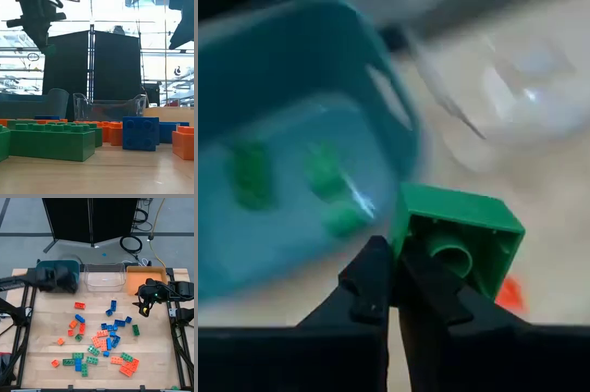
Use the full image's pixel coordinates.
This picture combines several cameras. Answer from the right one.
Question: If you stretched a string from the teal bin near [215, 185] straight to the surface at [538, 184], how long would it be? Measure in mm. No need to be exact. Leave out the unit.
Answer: 325

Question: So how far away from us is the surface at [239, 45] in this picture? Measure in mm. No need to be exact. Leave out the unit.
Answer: 276

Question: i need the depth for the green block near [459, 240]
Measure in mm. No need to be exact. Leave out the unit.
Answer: 99

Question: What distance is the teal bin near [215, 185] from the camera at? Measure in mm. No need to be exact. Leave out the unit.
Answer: 353

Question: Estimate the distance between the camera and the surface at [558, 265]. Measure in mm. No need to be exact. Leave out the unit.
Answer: 336

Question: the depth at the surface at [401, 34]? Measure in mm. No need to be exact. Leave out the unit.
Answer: 375

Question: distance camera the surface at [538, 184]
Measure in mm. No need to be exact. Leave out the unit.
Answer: 355

